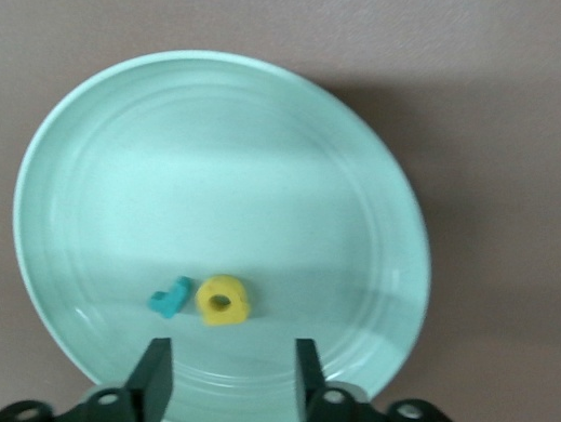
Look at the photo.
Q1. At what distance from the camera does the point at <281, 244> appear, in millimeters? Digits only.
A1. 204

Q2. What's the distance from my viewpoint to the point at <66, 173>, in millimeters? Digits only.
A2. 198

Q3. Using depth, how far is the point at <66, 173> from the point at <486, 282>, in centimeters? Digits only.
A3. 20.8

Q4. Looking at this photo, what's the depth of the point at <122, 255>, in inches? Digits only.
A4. 8.6

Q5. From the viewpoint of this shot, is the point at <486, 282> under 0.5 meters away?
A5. Yes.

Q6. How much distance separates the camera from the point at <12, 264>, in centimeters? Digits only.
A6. 23.9

